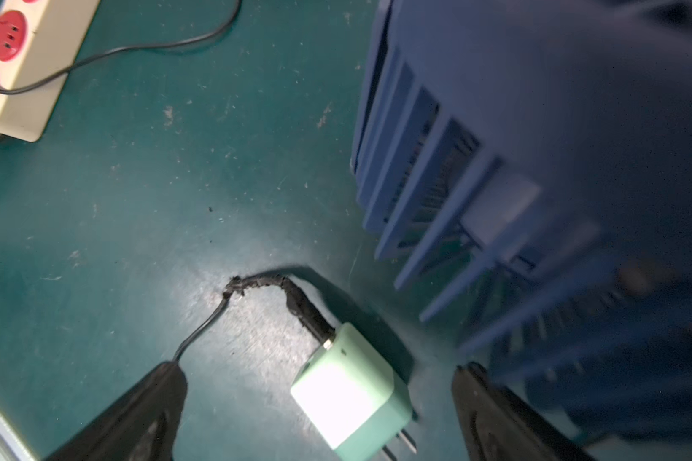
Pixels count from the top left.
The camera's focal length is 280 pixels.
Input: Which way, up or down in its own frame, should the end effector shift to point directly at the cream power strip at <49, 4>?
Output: up
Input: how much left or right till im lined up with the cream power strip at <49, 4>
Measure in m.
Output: left: 0.197 m
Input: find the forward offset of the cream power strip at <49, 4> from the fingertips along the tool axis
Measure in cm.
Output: about 18.9 cm
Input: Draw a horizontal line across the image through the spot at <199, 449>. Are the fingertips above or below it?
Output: above
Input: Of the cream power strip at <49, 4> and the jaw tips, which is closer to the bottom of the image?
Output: the jaw tips
